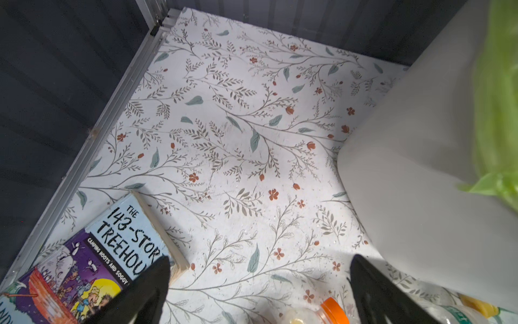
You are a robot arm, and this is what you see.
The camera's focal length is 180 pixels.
the book lateral side relative to the gripper = Left.
approach-axis distance from fingertips to the book = 0.087 m.
